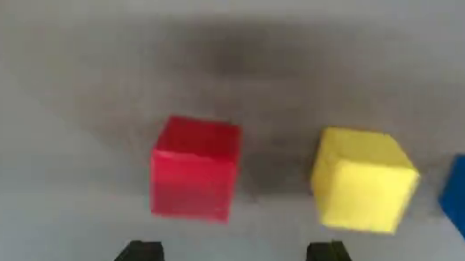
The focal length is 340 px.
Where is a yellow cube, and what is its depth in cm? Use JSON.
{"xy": [364, 181], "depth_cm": 20.5}
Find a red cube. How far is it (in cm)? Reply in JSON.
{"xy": [195, 154], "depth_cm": 18.9}
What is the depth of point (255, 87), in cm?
22.6
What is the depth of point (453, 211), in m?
0.253
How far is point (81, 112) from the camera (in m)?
0.231
